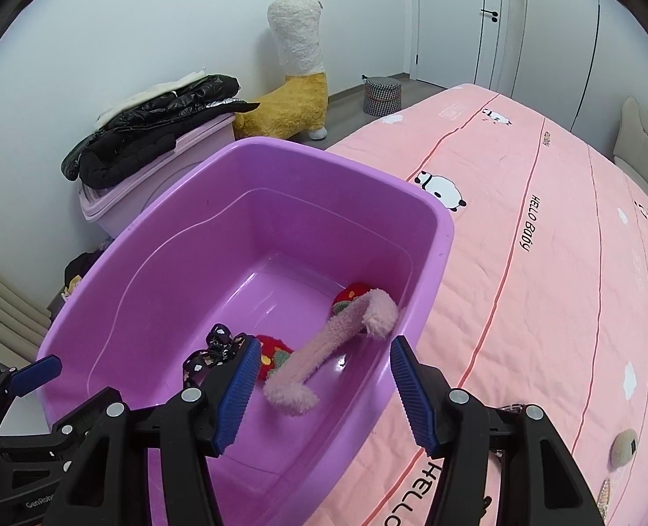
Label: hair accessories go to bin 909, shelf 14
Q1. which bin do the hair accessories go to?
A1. The hair accessories go to bin 909.

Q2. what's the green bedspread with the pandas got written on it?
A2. It's pink; it says HELLO BABY

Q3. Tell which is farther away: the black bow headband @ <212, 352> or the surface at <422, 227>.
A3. the black bow headband @ <212, 352>

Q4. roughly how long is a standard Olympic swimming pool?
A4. An Olympic swimming pool is 50 metres long.

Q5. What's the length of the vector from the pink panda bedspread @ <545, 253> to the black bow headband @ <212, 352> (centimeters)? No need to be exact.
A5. 59 centimetres

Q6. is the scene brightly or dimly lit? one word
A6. Brightly

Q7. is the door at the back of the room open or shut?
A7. Shut

